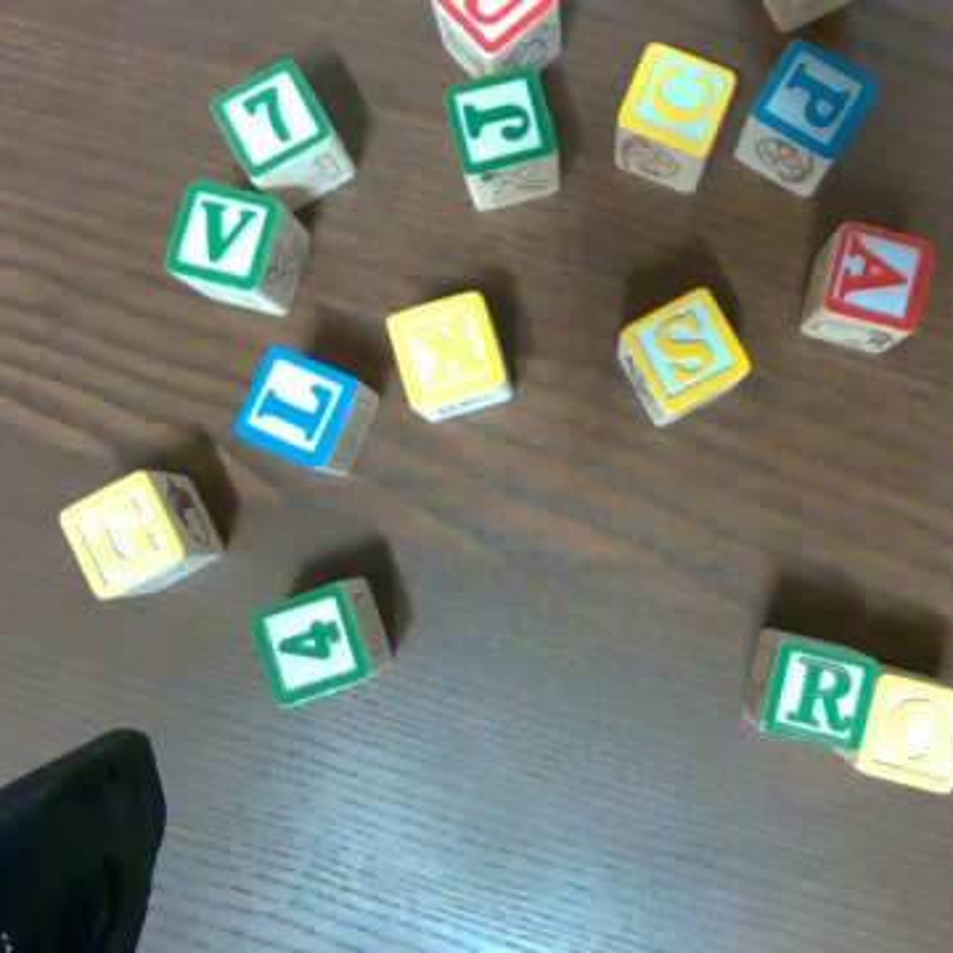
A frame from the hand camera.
Suppose the frame gets spun around a half turn. Would the green-lettered cube at x=324, y=647 then be to the left or right of the yellow-faced block at x=919, y=729?
A. right
B. left
=> A
A guess about which side of the yellow cube at x=141, y=530 the green-lettered cube at x=324, y=647 is on turned out correct. Which side was guessed, right or left?
A. right
B. left
=> A
Suppose a pointer is wrongly resting on the yellow-faced block at x=919, y=729 instead of the yellow-topped cube at x=443, y=334. To fix it, should it slide right or left in the picture?
A. left
B. right
=> A
Suppose the image is cut in two down the middle and only the left piece is saved. Is the yellow cube at x=141, y=530 in the saved piece?
A. yes
B. no
=> A
Which of the yellow-topped cube at x=443, y=334 or the yellow cube at x=141, y=530 has the larger y coordinate if y increases downward in the image?
A. the yellow-topped cube
B. the yellow cube
=> B
With y measured upward from the image's bottom edge, which of the yellow cube at x=141, y=530 or the yellow-topped cube at x=443, y=334 comes first when sorting by y descending?
A. the yellow-topped cube
B. the yellow cube
=> A
